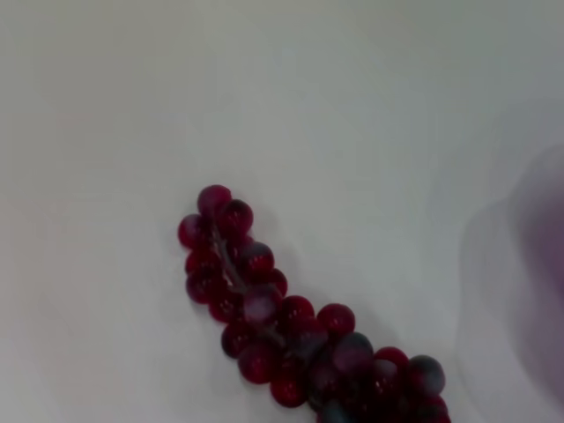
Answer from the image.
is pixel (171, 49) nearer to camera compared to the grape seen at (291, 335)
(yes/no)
No.

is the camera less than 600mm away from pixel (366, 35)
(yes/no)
Yes.

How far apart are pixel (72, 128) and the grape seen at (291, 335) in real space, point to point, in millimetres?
Approx. 151mm.

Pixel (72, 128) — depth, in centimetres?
Approx. 27.1cm.

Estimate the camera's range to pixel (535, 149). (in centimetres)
Approx. 30.3cm.

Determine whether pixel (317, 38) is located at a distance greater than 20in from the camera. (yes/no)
No.

